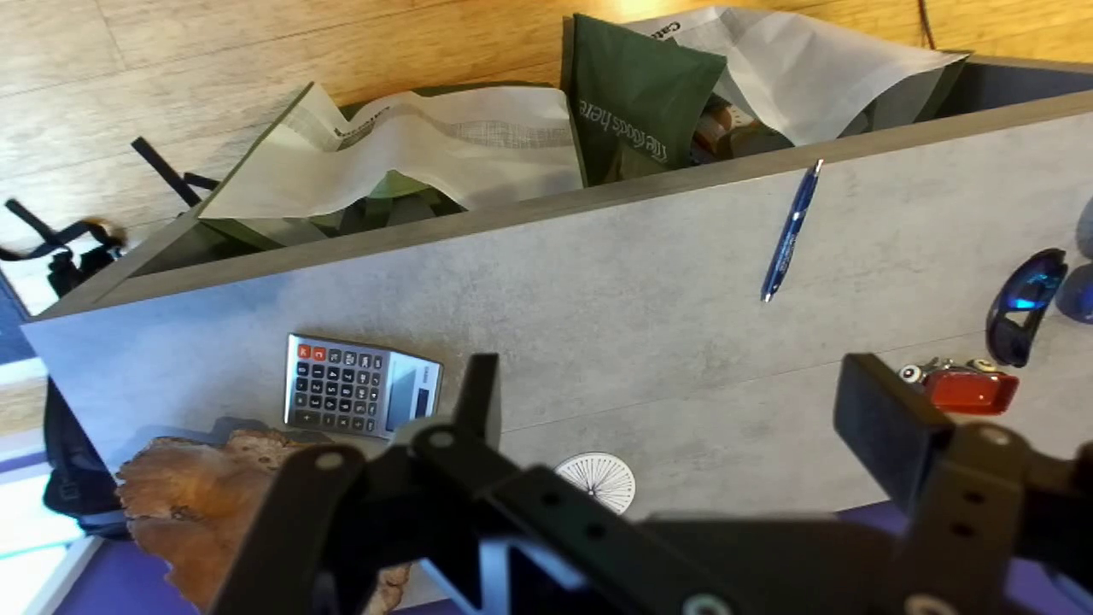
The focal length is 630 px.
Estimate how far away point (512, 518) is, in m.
0.088
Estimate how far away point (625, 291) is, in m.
0.619
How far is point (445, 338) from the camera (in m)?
0.618
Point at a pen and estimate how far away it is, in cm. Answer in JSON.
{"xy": [792, 230], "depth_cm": 60.5}
